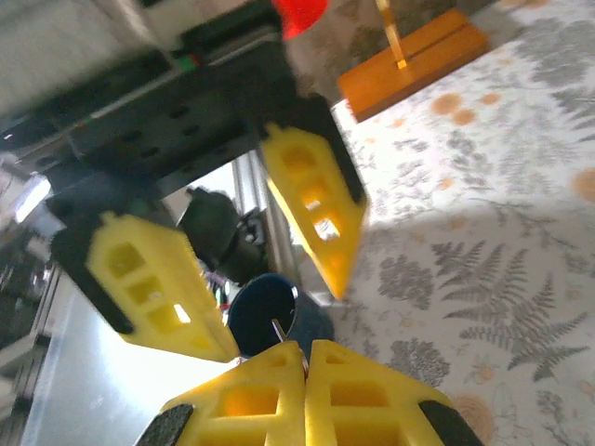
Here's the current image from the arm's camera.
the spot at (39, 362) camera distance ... 27 in.
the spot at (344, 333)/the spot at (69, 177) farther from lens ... The spot at (344, 333).
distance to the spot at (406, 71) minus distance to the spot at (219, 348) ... 17 in.
